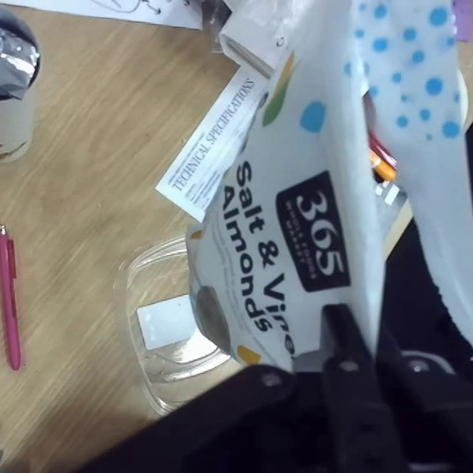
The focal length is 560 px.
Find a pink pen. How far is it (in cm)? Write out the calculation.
Location: (7, 247)
Opposite edges: (3, 225), (15, 370)
Span in pixels = sqrt((15 - 3)^2 + (370 - 225)^2) = 145 px
Real span: about 14.1 cm
Distance = focal length * real span / span in pixels = 560 * 14.1 / 145 = 54.5 cm
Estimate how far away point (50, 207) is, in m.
0.560
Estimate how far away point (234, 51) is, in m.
0.560
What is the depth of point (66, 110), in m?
0.568
